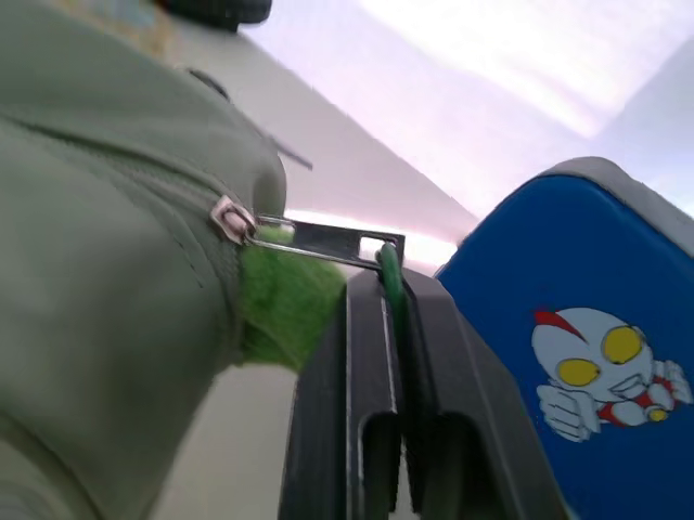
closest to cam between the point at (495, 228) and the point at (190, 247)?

point at (190, 247)

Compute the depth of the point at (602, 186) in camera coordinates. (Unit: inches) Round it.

10

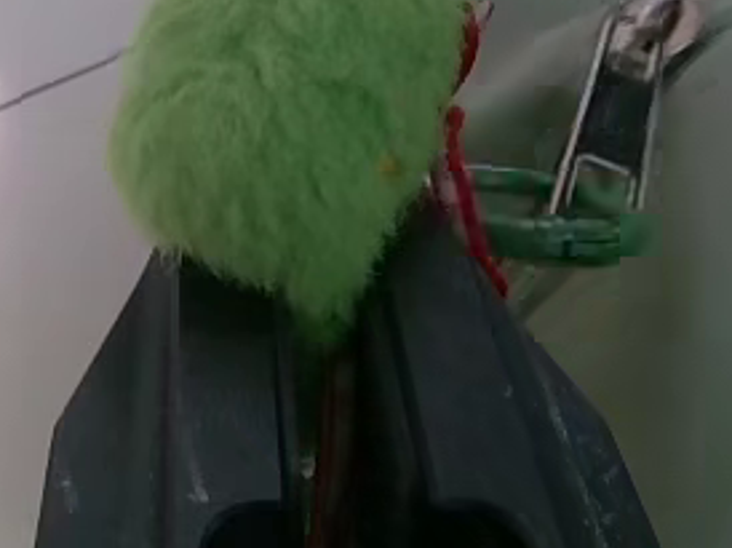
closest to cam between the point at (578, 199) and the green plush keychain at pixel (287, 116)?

green plush keychain at pixel (287, 116)

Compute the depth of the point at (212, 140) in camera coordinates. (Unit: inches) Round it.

3

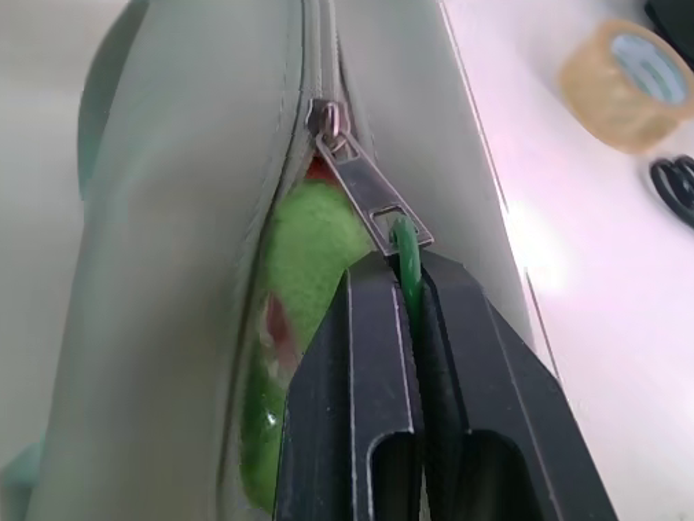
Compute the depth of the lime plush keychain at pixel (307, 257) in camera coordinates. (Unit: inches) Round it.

4

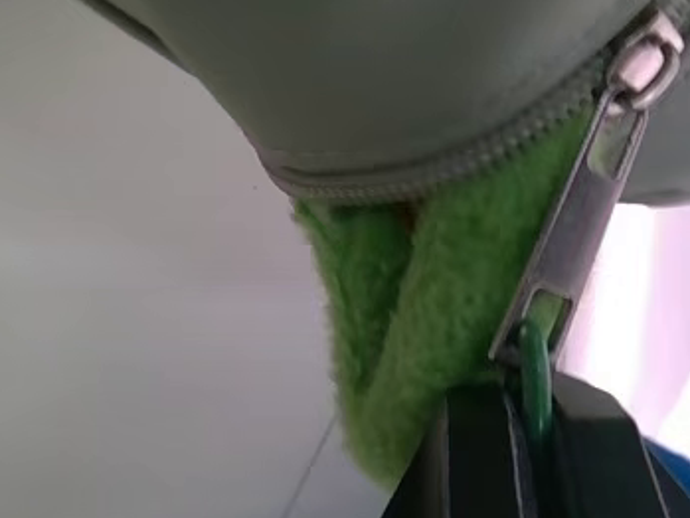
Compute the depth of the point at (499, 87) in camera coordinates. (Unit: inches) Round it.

3

